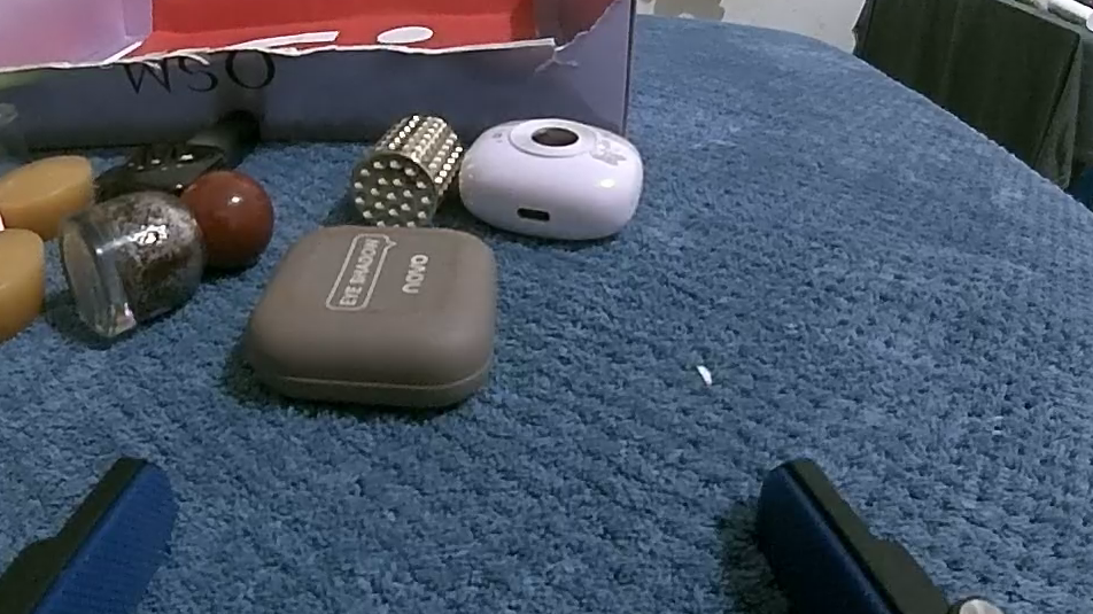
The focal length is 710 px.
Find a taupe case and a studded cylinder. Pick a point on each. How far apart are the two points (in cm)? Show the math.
Taupe case: at (378, 315), depth ≈ 13.1 cm
Studded cylinder: at (407, 183), depth ≈ 19.0 cm
Gap across the image ≈ 3.2 cm
Depth gap = 19.0 − 13.1 = 5.9 cm
Straight-line distance = √(gap across the image² + depth gap²) = √(3.2² + 5.9²) = 6.7 cm
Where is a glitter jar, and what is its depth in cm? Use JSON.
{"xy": [131, 257], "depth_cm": 14.6}
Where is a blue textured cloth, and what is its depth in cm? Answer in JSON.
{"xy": [866, 297], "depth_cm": 16.7}
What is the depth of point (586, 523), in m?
0.111
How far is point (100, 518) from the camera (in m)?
0.084
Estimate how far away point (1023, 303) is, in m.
0.163
